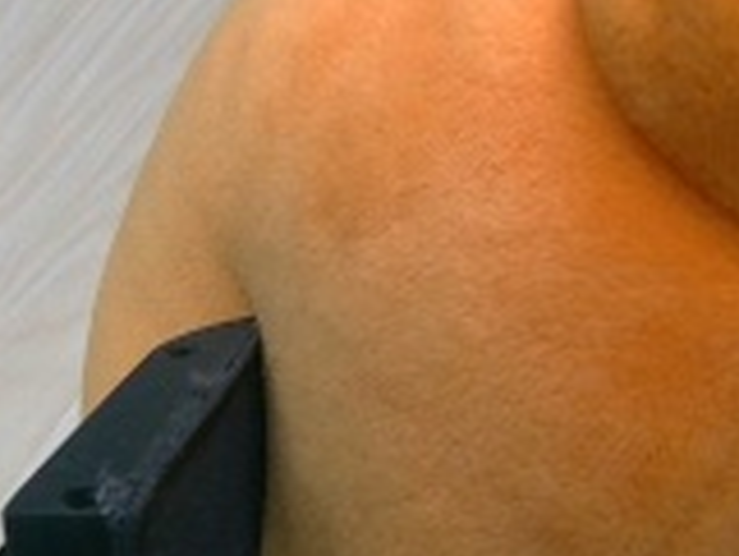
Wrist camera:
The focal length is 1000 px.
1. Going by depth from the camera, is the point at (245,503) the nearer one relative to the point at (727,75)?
No
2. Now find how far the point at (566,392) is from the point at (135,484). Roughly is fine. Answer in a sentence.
The point at (135,484) and the point at (566,392) sit about 30 mm from each other.
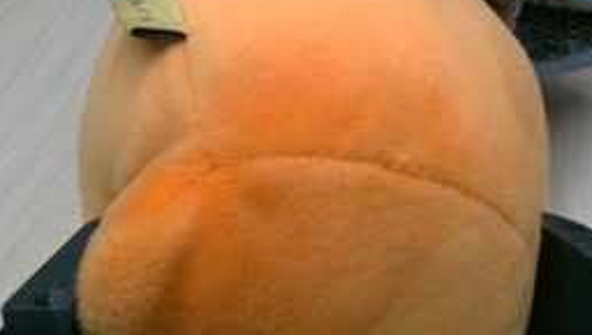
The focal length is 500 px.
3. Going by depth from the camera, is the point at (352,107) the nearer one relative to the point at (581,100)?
Yes
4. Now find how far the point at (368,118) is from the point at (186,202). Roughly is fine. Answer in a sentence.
The point at (186,202) and the point at (368,118) sit about 24 mm from each other.
